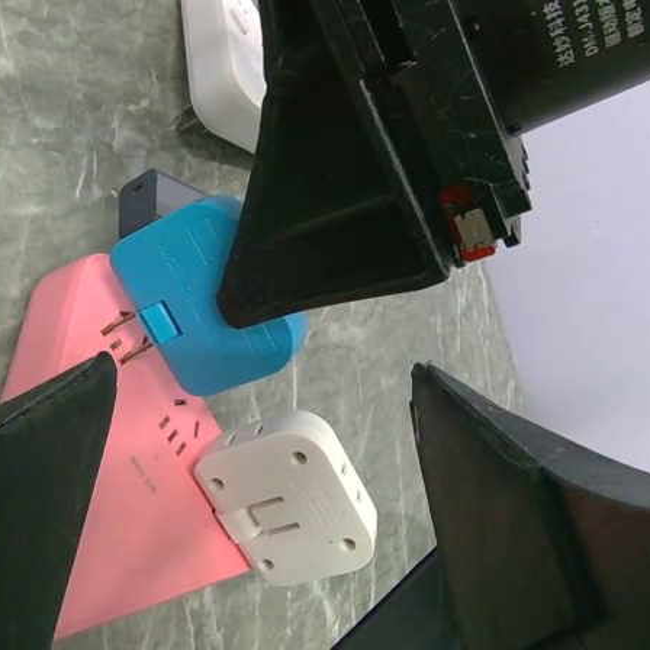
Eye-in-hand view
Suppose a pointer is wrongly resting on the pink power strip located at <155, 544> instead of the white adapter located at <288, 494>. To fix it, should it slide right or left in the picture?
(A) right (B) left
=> (A) right
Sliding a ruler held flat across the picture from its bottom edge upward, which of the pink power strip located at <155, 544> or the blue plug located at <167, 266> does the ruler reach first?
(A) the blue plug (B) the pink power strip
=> (B) the pink power strip
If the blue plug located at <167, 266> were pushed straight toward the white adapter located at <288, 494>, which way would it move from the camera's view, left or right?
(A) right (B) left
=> (A) right
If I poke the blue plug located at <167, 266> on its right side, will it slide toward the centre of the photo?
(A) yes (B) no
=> (B) no
